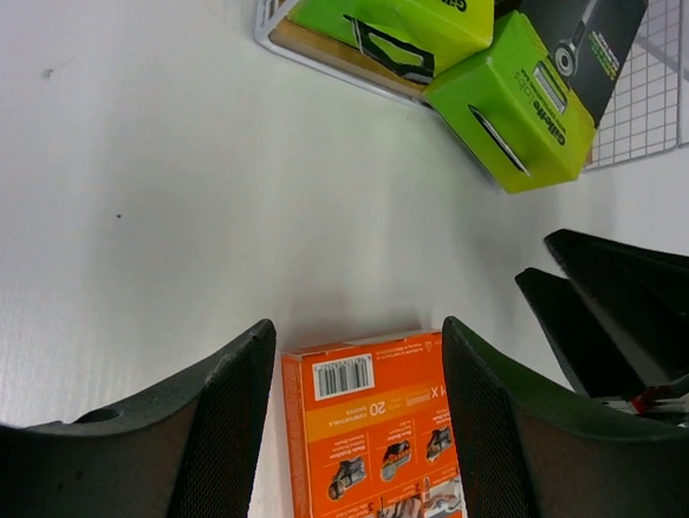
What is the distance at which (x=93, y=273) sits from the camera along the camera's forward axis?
20.0cm

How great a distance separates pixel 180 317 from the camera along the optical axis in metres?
0.218

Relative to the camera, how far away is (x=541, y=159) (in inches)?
10.99

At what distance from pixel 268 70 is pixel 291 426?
7.36 inches

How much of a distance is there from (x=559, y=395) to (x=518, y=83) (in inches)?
8.66

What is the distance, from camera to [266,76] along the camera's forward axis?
250 mm

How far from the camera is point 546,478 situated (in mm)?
63

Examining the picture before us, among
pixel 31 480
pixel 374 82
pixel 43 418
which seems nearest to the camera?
pixel 31 480

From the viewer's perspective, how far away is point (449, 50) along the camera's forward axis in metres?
0.250

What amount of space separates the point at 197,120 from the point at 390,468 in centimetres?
20.5

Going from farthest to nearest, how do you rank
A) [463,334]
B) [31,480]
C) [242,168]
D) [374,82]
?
[374,82] > [242,168] > [463,334] > [31,480]

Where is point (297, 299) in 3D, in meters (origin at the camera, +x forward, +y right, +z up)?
(0.249, -0.025, -0.022)

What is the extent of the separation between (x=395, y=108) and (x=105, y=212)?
7.09 inches

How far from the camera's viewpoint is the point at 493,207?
337mm

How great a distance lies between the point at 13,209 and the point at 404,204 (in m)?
0.201

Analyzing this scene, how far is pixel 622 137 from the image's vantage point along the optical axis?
0.381 meters

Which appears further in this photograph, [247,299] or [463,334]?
[247,299]

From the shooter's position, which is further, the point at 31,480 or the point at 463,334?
the point at 463,334

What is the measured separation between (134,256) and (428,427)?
0.180 metres

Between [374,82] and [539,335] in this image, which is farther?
[539,335]

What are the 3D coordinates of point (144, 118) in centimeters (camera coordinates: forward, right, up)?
(21.6, -9.2, 6.4)

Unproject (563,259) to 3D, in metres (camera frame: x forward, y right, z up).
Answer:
(0.210, 0.101, 0.000)

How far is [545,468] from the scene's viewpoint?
64mm
